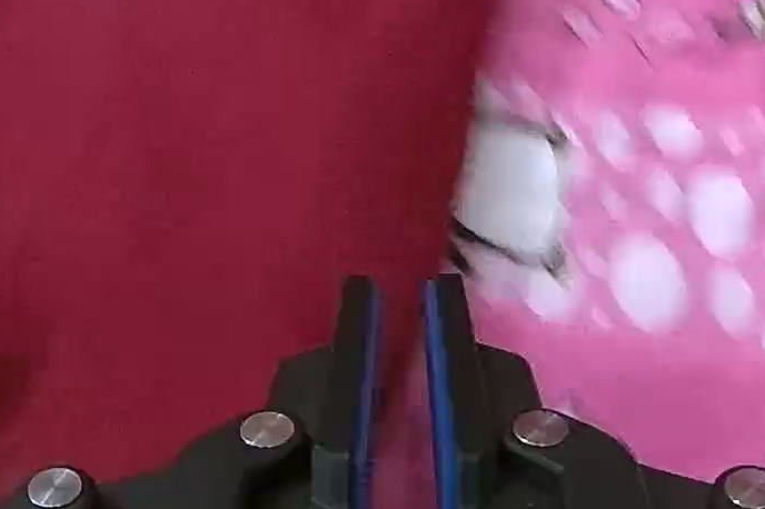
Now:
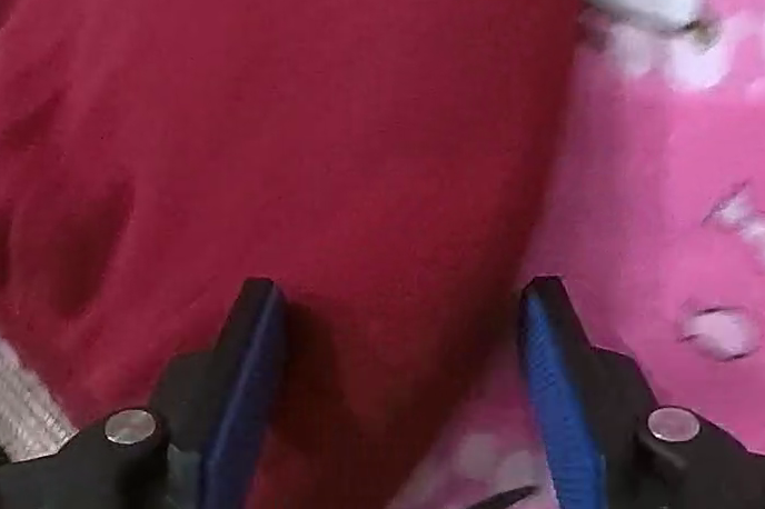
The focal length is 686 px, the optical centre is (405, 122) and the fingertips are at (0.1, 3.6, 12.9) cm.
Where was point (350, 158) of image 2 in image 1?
[248, 346]
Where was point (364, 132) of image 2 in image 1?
[261, 326]
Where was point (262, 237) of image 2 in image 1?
[169, 399]
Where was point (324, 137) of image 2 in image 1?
[226, 322]
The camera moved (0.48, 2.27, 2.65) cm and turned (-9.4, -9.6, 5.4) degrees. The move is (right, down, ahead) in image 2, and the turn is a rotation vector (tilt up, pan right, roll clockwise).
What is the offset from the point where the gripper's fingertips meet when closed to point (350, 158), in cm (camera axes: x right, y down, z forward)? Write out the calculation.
Match in image 1: (248, 346)
Lens distortion: too large to triangulate
Estimated depth ≈ 14.6 cm
Right of the camera = (x − centre x) × depth ÷ focal length = (350 − 405) × 14.6 ÷ 686 = -1.2 cm
Down from the camera = (y − centre y) × depth ÷ focal length = (158 − 122) × 14.6 ÷ 686 = 0.8 cm
From the fingertips = (right, down, depth) − fingertips = (-1.2, 0.8, 14.6) − (0.1, 3.6, 12.9) = (-1.3, -2.8, 1.7) cm
Between the fingers? no
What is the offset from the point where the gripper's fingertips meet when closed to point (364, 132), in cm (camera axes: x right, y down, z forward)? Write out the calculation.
Match in image 1: (261, 326)
Lens distortion: too large to triangulate
Estimated depth ≈ 14.7 cm
Right of the camera = (x − centre x) × depth ÷ focal length = (364 − 405) × 14.7 ÷ 686 = -0.9 cm
Down from the camera = (y − centre y) × depth ÷ focal length = (132 − 122) × 14.7 ÷ 686 = 0.2 cm
From the fingertips = (right, down, depth) − fingertips = (-0.9, 0.2, 14.7) − (0.1, 3.6, 12.9) = (-1.0, -3.4, 1.8) cm
Between the fingers? no
